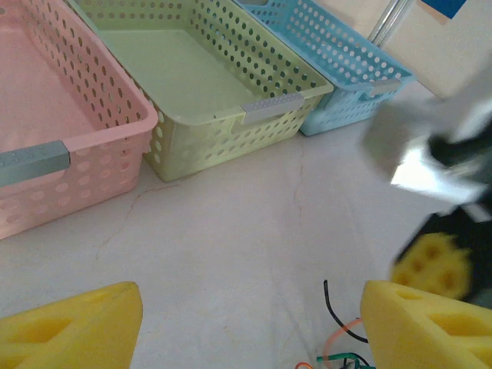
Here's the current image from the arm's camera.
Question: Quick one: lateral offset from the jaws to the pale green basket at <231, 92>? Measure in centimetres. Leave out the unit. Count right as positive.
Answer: -2.4

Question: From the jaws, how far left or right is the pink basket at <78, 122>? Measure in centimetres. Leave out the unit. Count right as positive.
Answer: -16.4

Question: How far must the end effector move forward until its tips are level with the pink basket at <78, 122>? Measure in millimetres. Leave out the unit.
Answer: 212

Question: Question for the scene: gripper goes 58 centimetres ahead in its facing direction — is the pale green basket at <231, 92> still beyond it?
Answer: no

